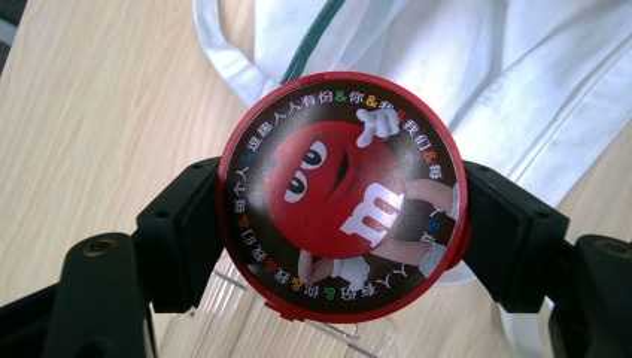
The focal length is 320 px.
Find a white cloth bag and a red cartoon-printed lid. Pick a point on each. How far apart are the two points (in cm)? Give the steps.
White cloth bag: pixel (516, 64), depth: about 23.7 cm
Red cartoon-printed lid: pixel (343, 194), depth: about 7.7 cm
Offset across the image: about 16.6 cm
Depth offset = 23.7 - 7.7 = 16.0 cm
Total distance = sqrt(offset across the image^2 + depth offset^2) = sqrt(16.6^2 + 16.0^2) = 23.1 cm
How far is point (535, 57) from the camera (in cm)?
23.2
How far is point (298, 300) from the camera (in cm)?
7.8
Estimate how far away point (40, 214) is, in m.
0.334
